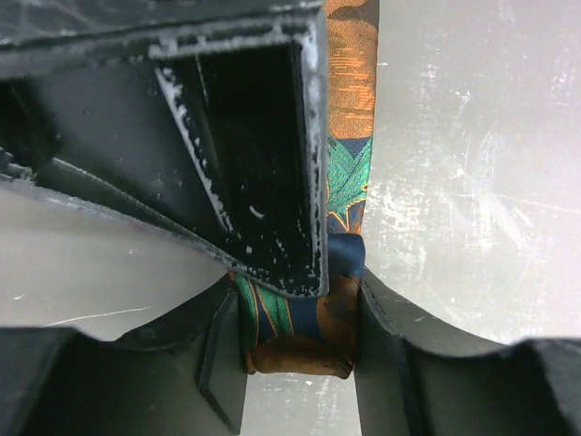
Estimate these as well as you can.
camera proximity the surface at (199, 179) vs the surface at (316, 394)	the surface at (199, 179)
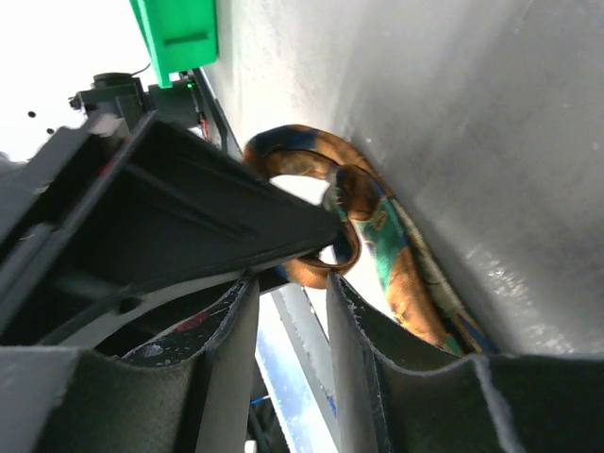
camera proximity the surface at (312, 371) vs the surface at (456, 186)	the surface at (456, 186)
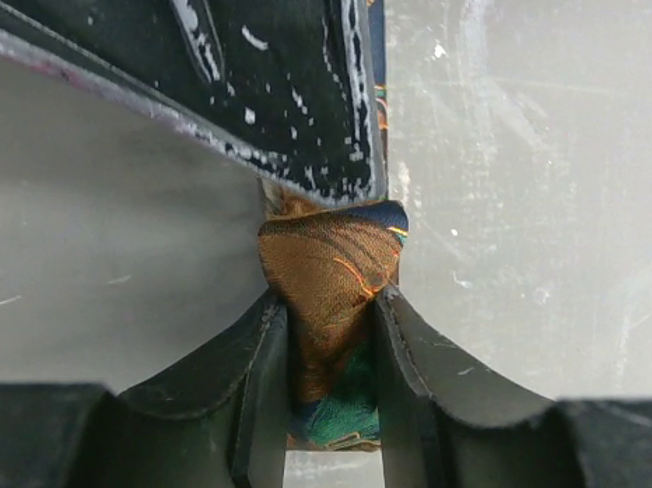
camera proximity the surface at (189, 125) vs the surface at (336, 445)	the surface at (189, 125)
